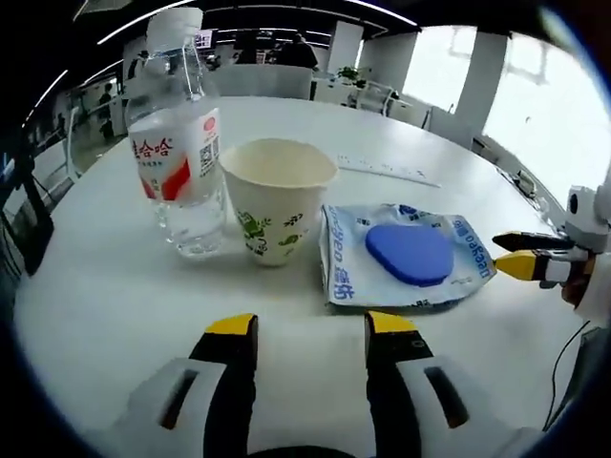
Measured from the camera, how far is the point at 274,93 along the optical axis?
0.76 m

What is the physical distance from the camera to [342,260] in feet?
0.52

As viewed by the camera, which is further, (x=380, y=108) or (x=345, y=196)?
(x=380, y=108)

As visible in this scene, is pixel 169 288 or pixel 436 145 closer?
pixel 169 288

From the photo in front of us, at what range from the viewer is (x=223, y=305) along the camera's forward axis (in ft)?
0.41

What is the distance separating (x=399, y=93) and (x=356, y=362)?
4766 mm

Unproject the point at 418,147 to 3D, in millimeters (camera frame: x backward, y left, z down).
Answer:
(-500, -315, -234)

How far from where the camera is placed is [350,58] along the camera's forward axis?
3.90 m

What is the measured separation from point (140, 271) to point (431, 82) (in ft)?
13.55

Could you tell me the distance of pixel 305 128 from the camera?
412 mm

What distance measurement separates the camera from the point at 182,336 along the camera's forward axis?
0.10 meters

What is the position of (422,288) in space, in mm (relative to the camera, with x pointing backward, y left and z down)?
(-151, -97, 54)

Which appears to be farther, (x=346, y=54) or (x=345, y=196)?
(x=346, y=54)

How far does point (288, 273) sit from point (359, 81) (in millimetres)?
3536

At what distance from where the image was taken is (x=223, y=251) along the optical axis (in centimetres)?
15.8

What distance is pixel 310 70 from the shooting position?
0.72 meters

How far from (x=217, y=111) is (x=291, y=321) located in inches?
5.66
